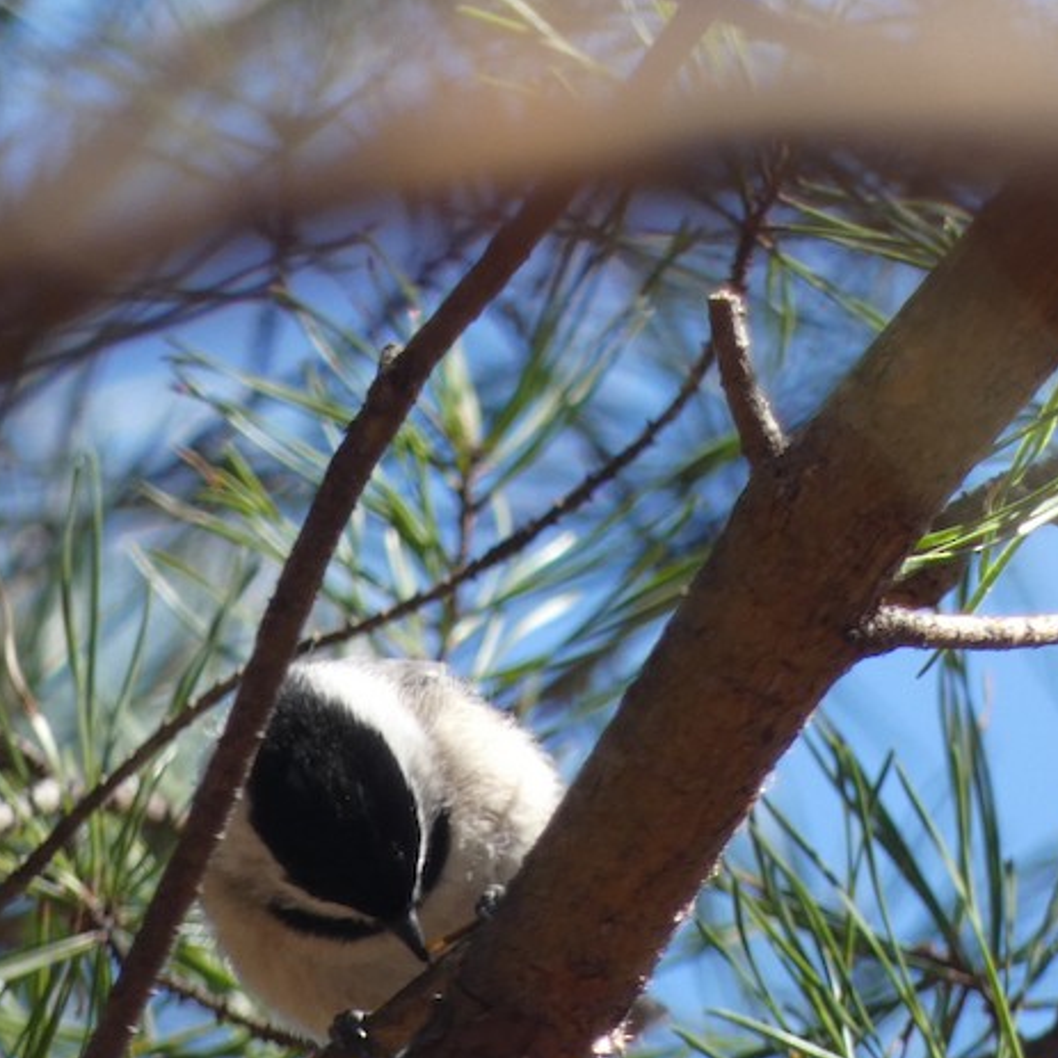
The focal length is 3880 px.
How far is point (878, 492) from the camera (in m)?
0.287
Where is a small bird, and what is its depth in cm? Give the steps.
Position in the image: (371, 832)
Edge pixels: (257, 997), (467, 688)
Apparent size = sqrt((467 - 257)^2 + (997 - 688)^2) = 374 px
Physical size ≈ 4.2 cm
Depth = focal length * physical size / apparent size = 3880 * 4.2 / 374 = 43.6 cm
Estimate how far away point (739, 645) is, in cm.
29.0
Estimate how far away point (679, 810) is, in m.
0.292
